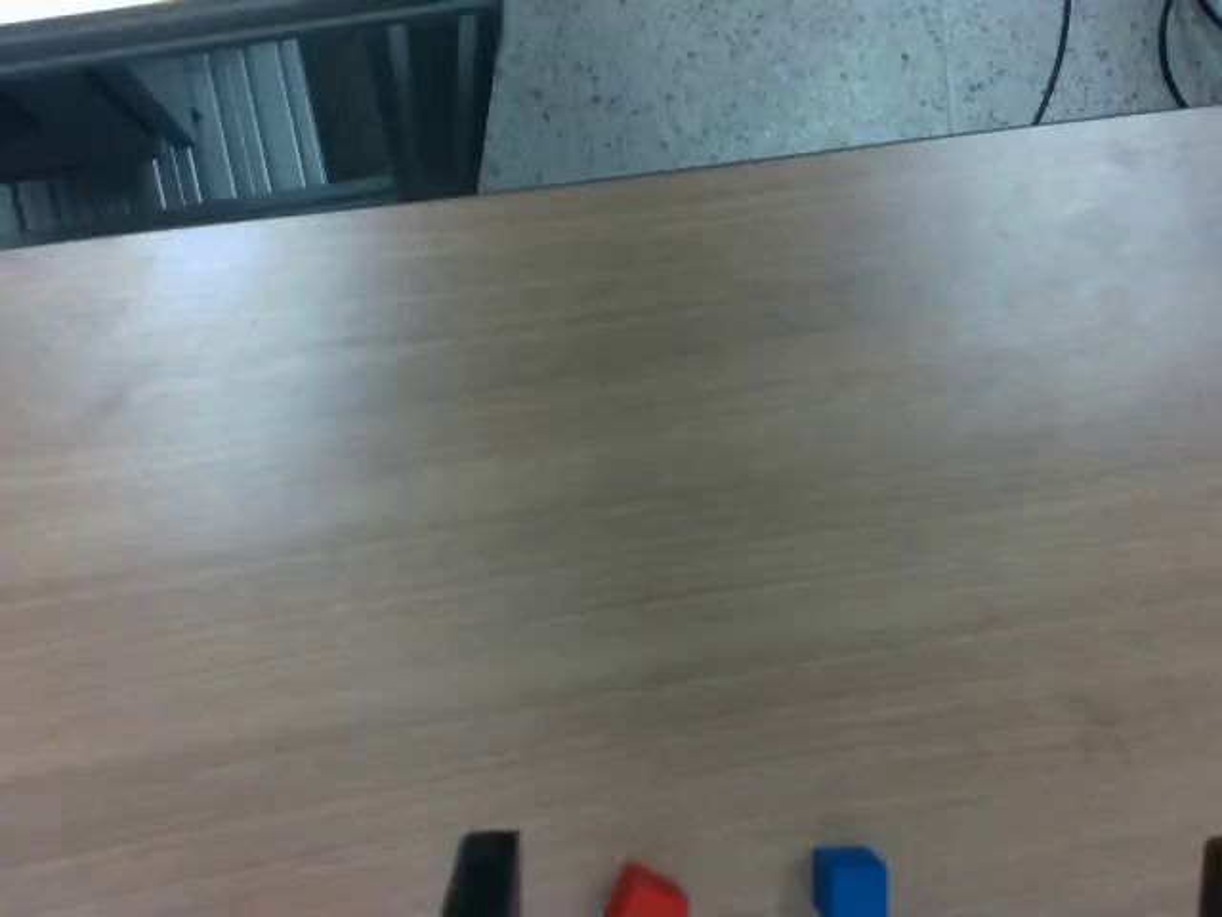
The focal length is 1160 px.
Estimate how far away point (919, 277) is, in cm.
52.2
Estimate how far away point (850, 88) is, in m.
1.258
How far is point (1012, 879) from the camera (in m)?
0.539
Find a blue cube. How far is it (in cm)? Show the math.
Position in the image: (850, 874)
Edges: (814, 882), (886, 882)
Apparent size = 886 - 814 = 72 px
True size: about 3.2 cm
Depth = focal length * true size / apparent size = 1160 * 3.2 / 72 = 51.6 cm
